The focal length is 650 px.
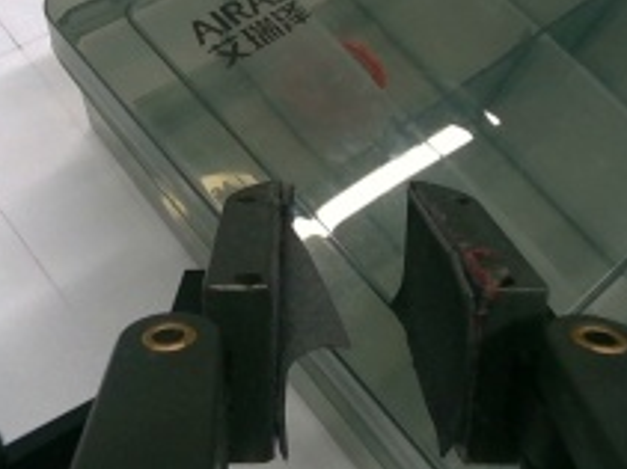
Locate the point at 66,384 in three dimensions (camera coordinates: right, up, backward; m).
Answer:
(-0.057, -0.035, -0.148)

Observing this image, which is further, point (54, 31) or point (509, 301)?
point (54, 31)

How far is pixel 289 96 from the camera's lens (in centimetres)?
13.9

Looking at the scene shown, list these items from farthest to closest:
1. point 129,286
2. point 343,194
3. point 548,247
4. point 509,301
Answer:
point 548,247, point 129,286, point 343,194, point 509,301

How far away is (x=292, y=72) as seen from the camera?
14.1 cm

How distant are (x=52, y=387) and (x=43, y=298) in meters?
0.02

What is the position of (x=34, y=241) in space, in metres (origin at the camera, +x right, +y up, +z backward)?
(-0.071, -0.002, -0.160)

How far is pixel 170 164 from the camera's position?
0.414 ft

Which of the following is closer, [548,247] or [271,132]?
[271,132]

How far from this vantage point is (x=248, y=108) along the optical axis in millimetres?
135

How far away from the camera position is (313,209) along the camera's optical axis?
12.1cm

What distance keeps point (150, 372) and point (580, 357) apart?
4.5 centimetres

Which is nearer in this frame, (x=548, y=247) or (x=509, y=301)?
(x=509, y=301)

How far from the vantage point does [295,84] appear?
0.460ft

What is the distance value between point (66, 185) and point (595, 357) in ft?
0.46

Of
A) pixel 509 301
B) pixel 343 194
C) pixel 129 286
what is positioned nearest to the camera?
pixel 509 301

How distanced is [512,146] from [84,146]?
122 mm

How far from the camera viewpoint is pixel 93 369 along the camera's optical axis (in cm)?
15.0

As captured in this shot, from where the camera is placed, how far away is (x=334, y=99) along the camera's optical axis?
14.2 cm

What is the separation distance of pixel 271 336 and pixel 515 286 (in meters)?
0.03

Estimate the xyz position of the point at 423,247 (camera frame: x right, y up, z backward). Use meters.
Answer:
(0.016, -0.002, -0.097)

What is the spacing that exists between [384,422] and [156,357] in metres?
0.04

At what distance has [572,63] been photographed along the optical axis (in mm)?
160
